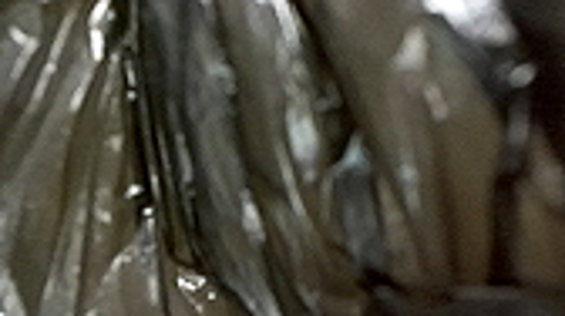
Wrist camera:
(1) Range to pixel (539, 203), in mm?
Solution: around 94 millimeters
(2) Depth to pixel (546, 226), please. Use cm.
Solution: around 9.3 centimeters
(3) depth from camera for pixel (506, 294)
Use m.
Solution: around 0.096 meters
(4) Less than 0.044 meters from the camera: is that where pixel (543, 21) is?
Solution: no
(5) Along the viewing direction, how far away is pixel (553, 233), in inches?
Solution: around 3.6 inches
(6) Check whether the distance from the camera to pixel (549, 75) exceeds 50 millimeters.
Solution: yes
